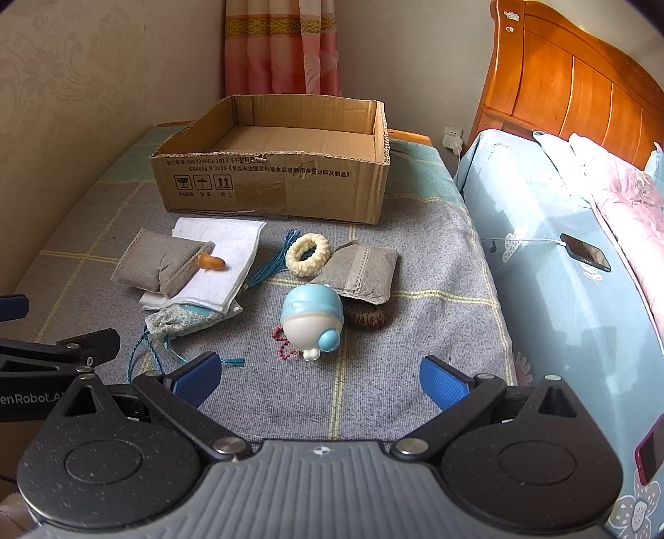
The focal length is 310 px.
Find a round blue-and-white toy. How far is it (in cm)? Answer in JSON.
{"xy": [312, 311], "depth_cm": 20.6}
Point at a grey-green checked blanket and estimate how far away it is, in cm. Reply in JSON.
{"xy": [363, 390], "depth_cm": 21.0}
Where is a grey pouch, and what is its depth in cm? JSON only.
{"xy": [157, 263], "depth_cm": 24.4}
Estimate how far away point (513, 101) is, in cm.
84.6
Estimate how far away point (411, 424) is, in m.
0.19
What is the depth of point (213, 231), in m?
0.28
